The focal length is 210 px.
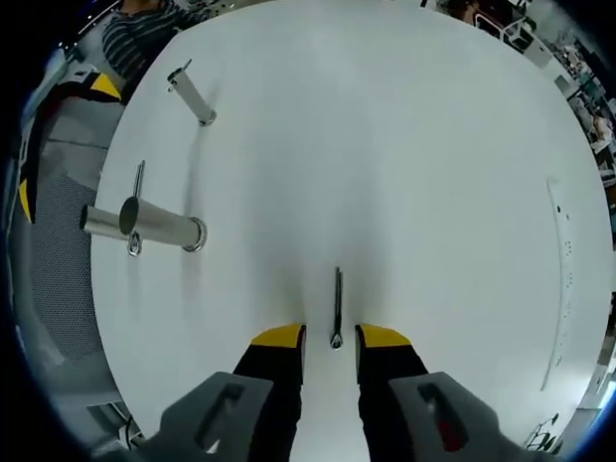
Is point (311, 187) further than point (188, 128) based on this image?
No

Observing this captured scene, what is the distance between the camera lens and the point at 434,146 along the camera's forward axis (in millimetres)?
136

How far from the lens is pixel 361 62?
0.158 metres

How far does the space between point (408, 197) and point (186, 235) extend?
0.498 feet

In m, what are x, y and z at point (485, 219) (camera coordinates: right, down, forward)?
(0.140, -0.010, 0.122)

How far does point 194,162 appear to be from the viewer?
15.1 centimetres

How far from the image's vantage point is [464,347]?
0.352 ft

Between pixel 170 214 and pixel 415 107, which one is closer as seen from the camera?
pixel 170 214

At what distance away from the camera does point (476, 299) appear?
0.371ft

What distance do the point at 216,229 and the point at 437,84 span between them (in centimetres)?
25.0

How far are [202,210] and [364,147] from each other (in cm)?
12.7

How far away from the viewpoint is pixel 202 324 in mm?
128

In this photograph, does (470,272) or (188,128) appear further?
(188,128)

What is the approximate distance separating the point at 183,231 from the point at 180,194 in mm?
48

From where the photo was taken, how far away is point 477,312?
11.1 cm

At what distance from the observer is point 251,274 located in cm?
13.1

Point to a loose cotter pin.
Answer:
(336,308)

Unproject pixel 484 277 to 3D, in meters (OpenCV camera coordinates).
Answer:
(0.133, 0.036, 0.115)
